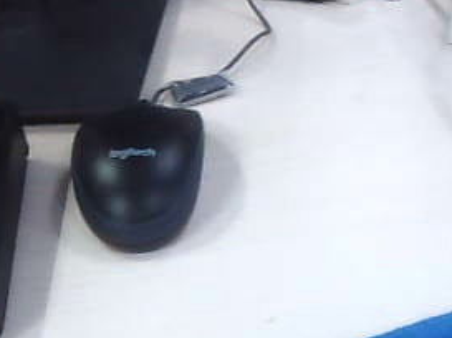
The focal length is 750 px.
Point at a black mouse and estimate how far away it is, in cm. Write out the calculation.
Location: (138, 156)
Opposite edges: (71, 167), (199, 184)
Span in the image = sqrt((199 - 71)^2 + (184 - 167)^2) = 129 px
Real span ≈ 5.8 cm
Distance = focal length * real span / span in the image = 750 * 5.8 / 129 = 33.7 cm
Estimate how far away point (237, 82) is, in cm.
46.1
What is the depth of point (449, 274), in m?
0.31
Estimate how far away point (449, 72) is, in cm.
46.1
